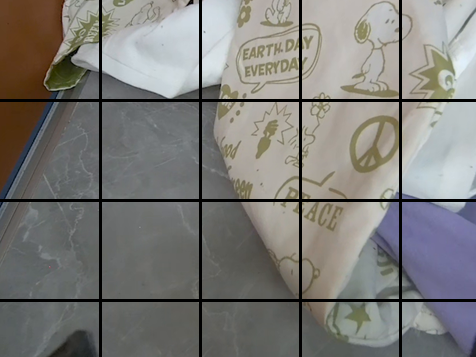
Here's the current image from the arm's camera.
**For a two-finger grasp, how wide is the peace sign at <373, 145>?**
Around 2.8 cm.

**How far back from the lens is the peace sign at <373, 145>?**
Around 19.2 cm.

